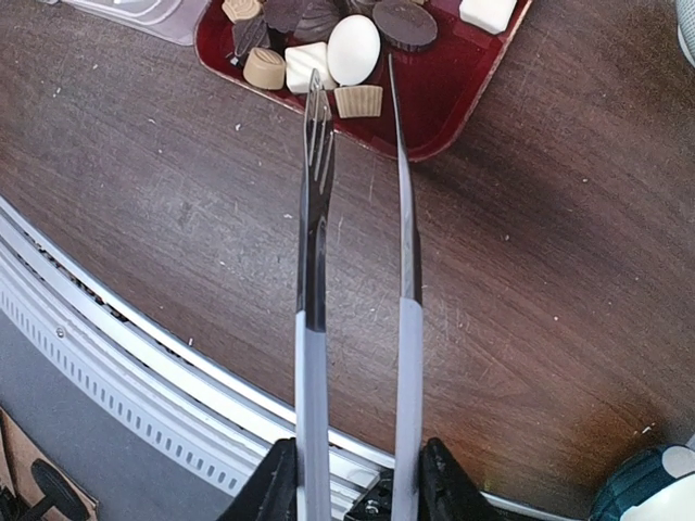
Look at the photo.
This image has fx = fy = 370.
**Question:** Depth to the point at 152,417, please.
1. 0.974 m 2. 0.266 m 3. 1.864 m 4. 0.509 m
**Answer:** 2.

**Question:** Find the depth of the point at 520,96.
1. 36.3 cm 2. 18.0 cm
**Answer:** 2.

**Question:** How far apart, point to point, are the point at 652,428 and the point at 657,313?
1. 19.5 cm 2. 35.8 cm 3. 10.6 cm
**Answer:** 3.

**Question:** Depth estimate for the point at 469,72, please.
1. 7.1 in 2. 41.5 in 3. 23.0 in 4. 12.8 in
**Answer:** 1.

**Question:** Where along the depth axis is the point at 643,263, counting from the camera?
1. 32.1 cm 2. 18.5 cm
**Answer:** 2.

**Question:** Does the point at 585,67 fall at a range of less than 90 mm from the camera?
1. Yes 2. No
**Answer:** 2.

